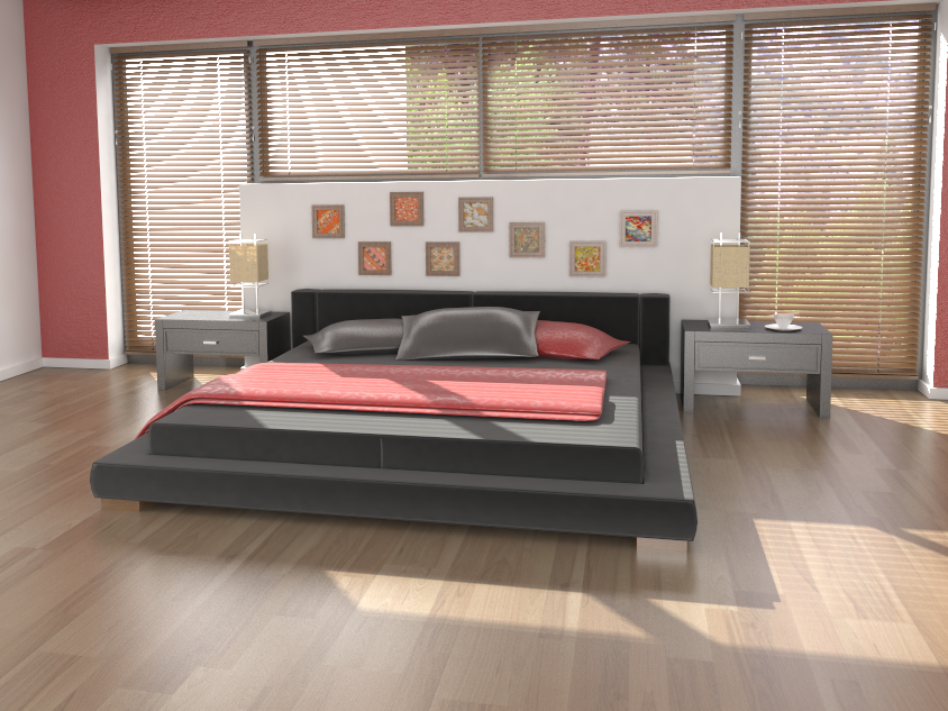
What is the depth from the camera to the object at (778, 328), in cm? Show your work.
Edges: (764, 326), (801, 327)
Physical size parallel to the image plane ≈ 19.0 cm
Size in the image = √((801 - 764)² + (327 - 326)²) = 37 px
Focal length ≈ 1000 px
Depth = focal length · physical size / size in the image = 1000 · 19.0 / 37 = 513.5 cm
